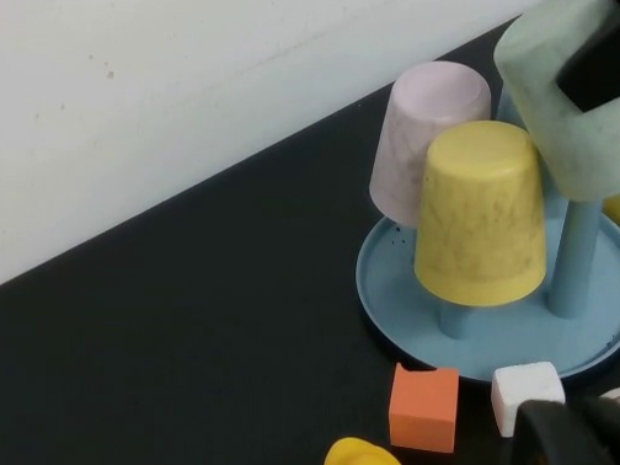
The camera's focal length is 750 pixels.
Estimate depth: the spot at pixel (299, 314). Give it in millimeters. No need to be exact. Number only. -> 530
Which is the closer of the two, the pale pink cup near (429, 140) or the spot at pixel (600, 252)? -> pale pink cup near (429, 140)
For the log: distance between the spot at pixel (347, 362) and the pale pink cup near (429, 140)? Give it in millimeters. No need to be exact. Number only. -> 155
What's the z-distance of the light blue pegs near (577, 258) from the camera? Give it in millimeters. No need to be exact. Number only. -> 484
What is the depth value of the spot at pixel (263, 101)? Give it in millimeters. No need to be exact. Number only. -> 666
